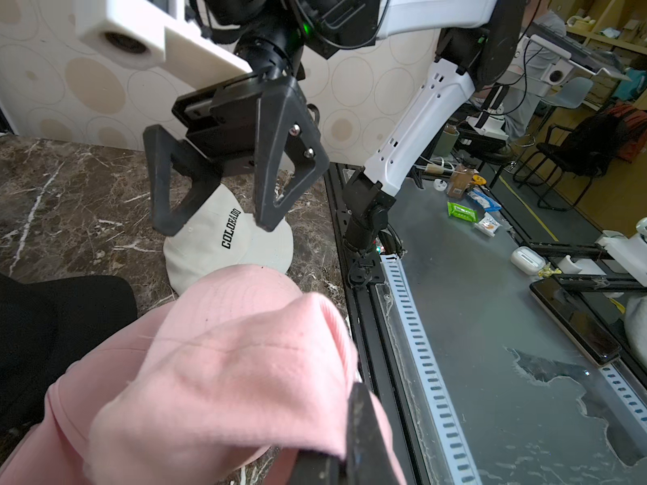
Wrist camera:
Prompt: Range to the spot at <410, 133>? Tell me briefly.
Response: Somewhere near 42.1 cm.

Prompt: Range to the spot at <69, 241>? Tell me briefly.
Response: Somewhere near 45.7 cm.

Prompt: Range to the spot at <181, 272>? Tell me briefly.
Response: Somewhere near 43.0 cm.

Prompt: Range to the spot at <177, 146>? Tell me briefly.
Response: Somewhere near 23.1 cm.

